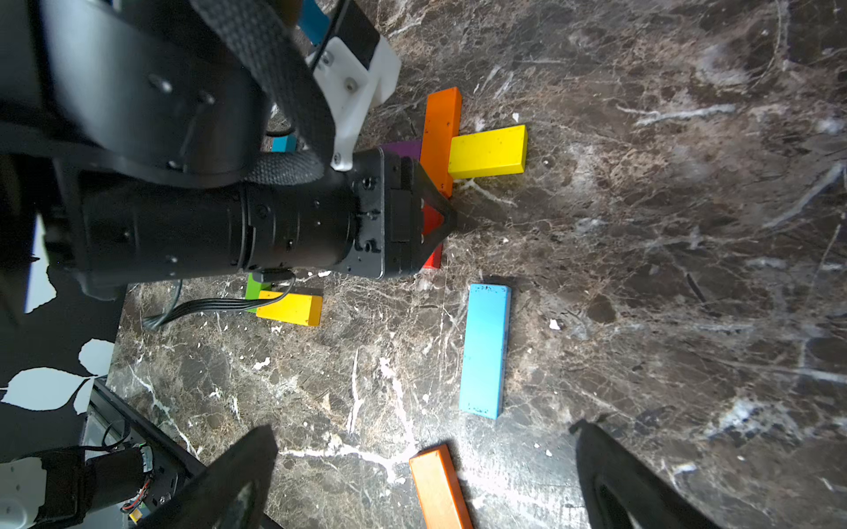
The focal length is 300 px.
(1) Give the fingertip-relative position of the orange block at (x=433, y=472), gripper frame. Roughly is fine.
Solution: 1 centimetre to the right / 13 centimetres down / 7 centimetres forward
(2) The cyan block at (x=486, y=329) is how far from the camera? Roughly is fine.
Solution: 21 centimetres
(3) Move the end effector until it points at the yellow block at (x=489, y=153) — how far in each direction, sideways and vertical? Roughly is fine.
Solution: 5 centimetres to the right / 6 centimetres up
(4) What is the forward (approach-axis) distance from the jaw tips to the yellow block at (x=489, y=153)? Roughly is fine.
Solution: 19 centimetres
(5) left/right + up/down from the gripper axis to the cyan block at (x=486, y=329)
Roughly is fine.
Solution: 5 centimetres to the right / 4 centimetres down
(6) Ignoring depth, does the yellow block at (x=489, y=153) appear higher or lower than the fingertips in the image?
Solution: higher
